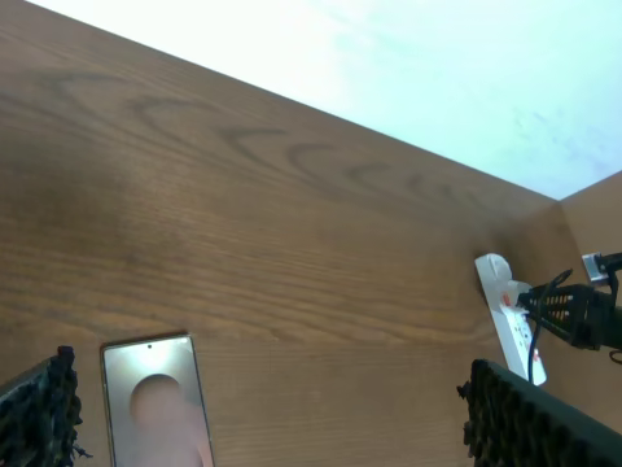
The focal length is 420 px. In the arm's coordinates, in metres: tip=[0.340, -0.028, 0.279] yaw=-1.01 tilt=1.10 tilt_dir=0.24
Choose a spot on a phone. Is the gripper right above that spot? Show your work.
Phone: at (157, 423)
Where the gripper would land: (70, 452)
Error right in the image ~ 0.059 m
Error up in the image ~ 0.024 m
Image right, in the arm's axes = (cos(yaw), sin(yaw)) = (cos(-1.01), sin(-1.01)) = (0.532, -0.847)
Image up, in the arm's axes = (-sin(yaw), cos(yaw)) = (0.847, 0.532)
Move = error right * image right + error up * image up = 0.059 * (0.532, -0.847) + 0.024 * (0.847, 0.532) = (0.052, -0.037) m
New position = tip + move = (0.340, -0.028) + (0.052, -0.037) = (0.392, -0.065) m
Distance to move = sqrt(0.052**2 + (-0.037)**2) = 0.064 m
Lined up (within 0.02 m)? 0.064 >= 0.02, so no
